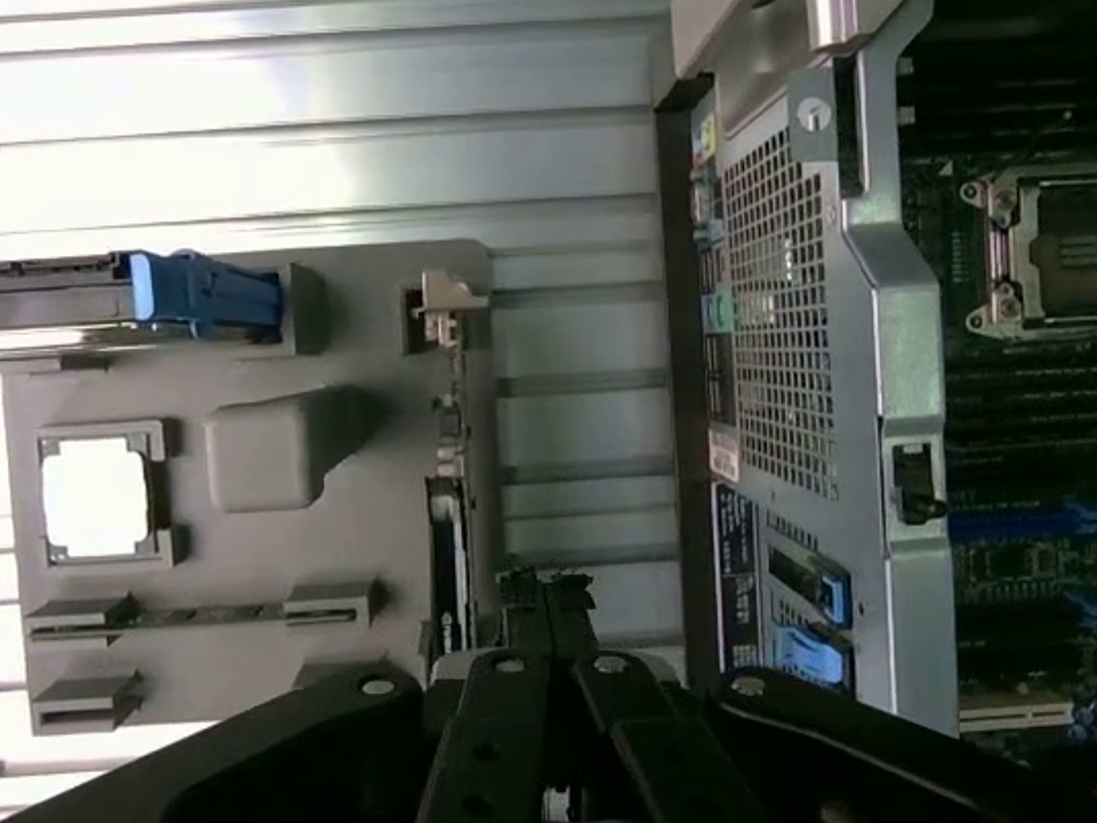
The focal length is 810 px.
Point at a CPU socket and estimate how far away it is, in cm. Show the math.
Pixel: (1071, 228)
Opposite edges: (1056, 167), (1064, 337)
Span in the image = sqrt((1064 - 1056)^2 + (337 - 167)^2) = 170 px
Actual span: about 7.3 cm
Distance from the camera = focal length * actual span / span in the image = 810 * 7.3 / 170 = 34.8 cm
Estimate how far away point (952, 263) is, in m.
0.346
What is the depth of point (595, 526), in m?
0.367
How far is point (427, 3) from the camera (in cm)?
35.7
